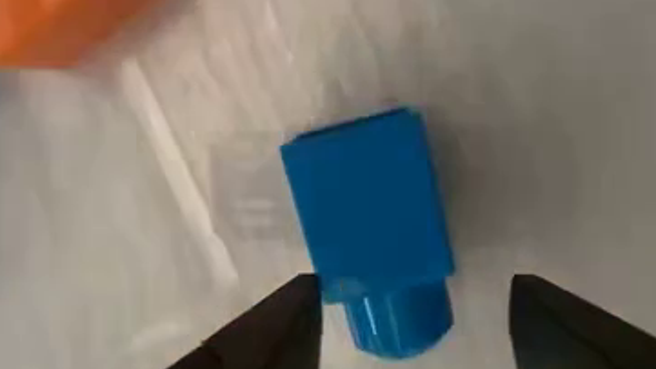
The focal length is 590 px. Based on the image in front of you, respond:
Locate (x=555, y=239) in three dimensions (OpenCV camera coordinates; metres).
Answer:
(0.063, 0.015, 0.161)

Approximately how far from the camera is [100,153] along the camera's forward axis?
16.7cm

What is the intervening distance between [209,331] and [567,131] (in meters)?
0.116

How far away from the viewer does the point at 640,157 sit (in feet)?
0.512

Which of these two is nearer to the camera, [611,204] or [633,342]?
[633,342]

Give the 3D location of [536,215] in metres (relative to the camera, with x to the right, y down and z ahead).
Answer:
(0.058, 0.009, 0.161)

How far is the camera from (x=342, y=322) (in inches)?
6.70

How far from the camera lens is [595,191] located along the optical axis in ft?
0.520

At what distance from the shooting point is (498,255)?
16.3 cm

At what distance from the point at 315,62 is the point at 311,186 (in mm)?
41

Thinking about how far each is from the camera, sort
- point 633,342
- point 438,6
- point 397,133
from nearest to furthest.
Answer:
point 633,342
point 397,133
point 438,6

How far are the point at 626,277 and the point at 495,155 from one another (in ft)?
0.169

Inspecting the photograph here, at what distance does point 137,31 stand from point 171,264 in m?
0.065

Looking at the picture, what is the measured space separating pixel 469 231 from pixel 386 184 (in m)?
0.043

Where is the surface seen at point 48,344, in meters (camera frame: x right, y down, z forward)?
(-0.085, 0.048, 0.178)

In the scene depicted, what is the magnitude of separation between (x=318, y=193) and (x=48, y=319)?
100mm

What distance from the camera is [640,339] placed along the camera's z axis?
0.247ft

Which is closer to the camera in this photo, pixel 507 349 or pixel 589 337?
pixel 589 337

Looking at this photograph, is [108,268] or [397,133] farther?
[108,268]

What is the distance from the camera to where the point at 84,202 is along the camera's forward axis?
0.170 meters

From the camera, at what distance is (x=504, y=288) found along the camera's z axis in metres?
0.165

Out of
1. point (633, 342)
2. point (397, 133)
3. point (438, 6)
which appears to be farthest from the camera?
point (438, 6)

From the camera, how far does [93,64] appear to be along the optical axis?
0.533 feet
